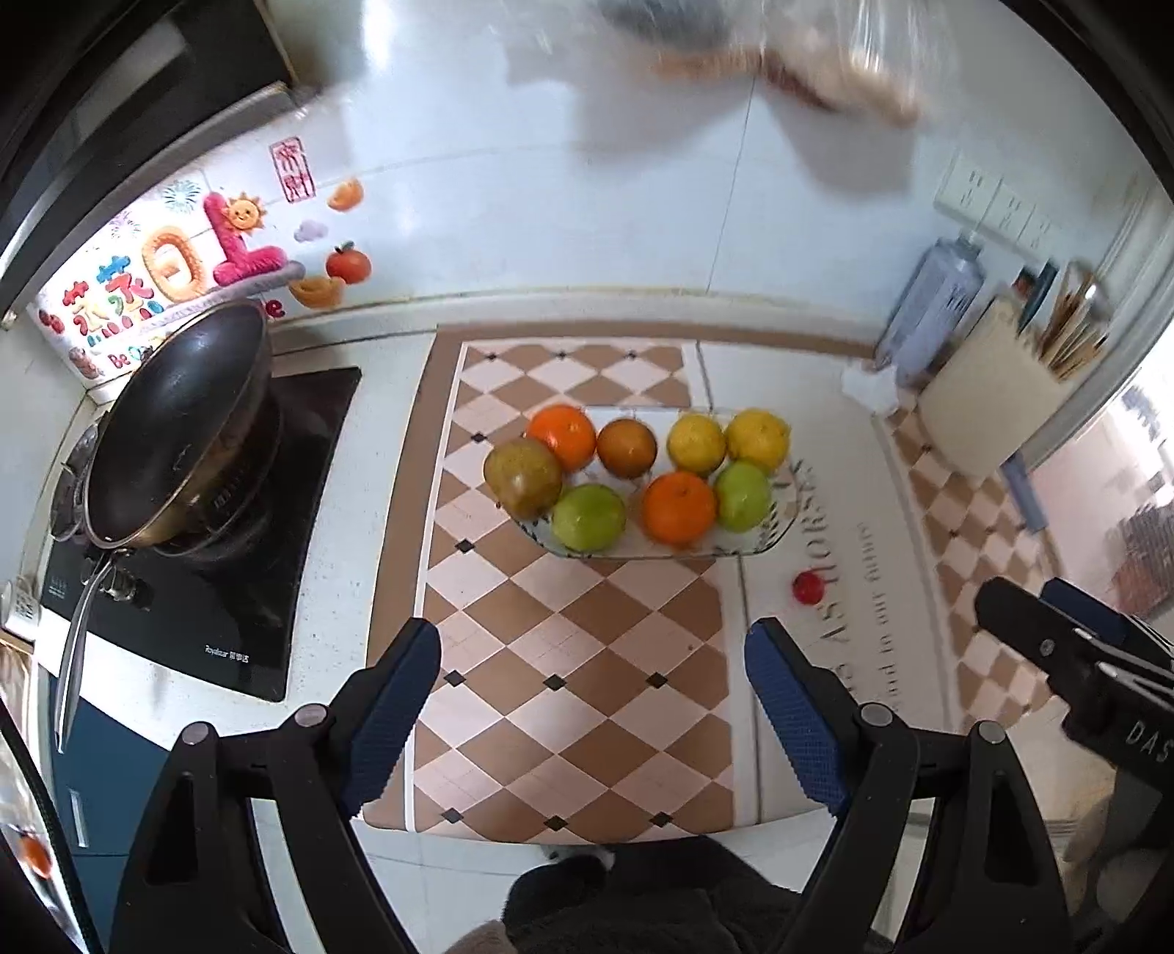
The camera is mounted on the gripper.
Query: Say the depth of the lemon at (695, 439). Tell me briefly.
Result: About 392 mm.
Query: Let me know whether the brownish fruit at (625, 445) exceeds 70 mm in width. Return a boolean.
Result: False
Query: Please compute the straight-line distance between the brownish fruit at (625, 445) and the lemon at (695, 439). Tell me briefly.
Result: Estimated: 64 mm.
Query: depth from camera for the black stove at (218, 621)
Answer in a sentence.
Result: I'd say 341 mm.
